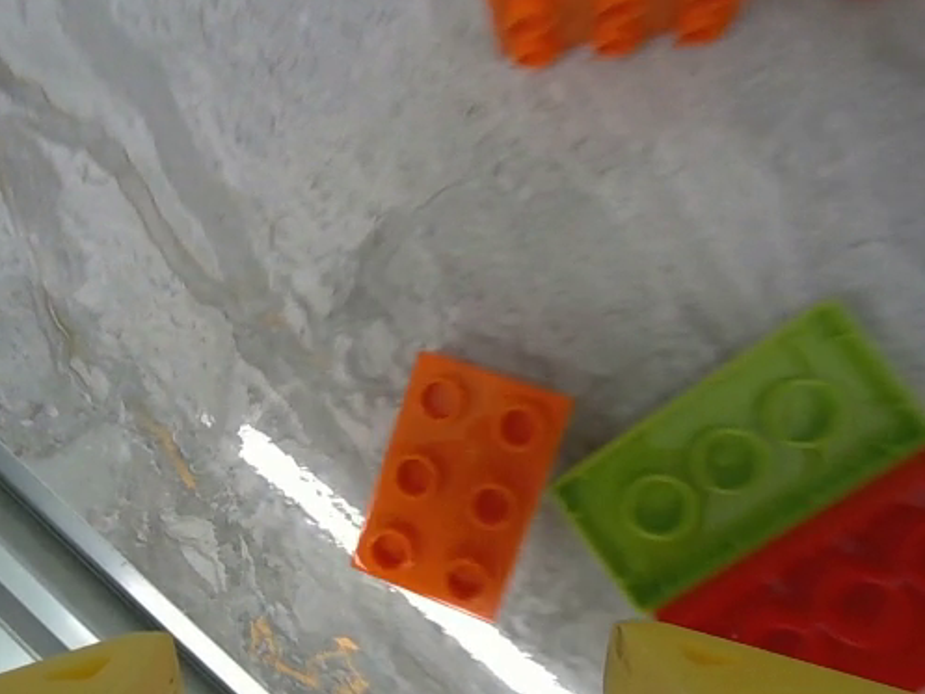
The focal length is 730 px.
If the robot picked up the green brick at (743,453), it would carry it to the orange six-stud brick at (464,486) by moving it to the left in the frame.
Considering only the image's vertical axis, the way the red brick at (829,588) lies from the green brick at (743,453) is down.
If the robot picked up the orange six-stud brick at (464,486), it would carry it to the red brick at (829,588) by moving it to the right in the frame.
